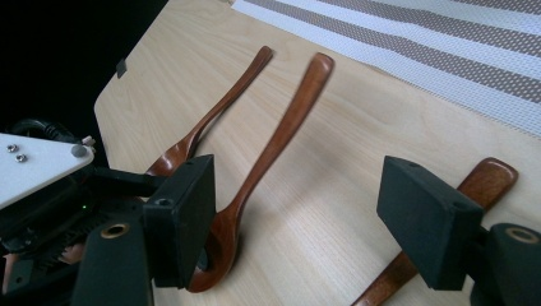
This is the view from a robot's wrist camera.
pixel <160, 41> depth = 42.7 centimeters
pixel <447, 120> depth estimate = 15.2 centimeters
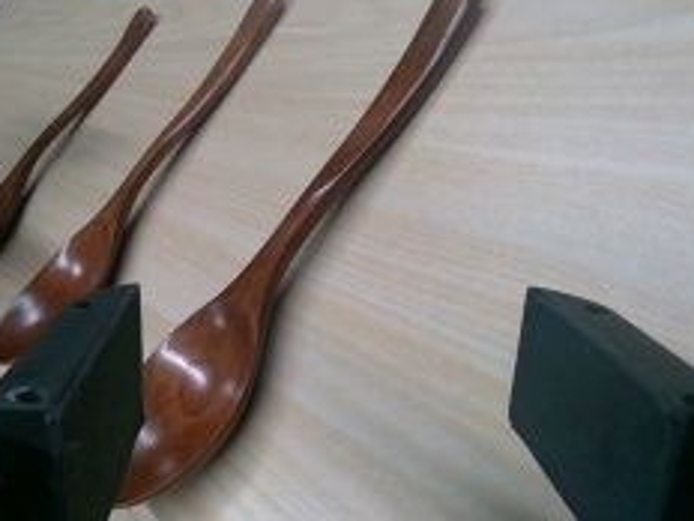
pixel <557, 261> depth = 14.9 centimeters
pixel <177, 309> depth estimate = 20.8 centimeters
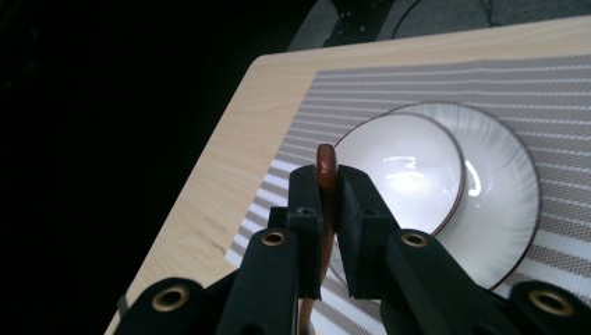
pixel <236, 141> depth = 51.6 centimeters
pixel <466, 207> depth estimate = 24.3 centimeters
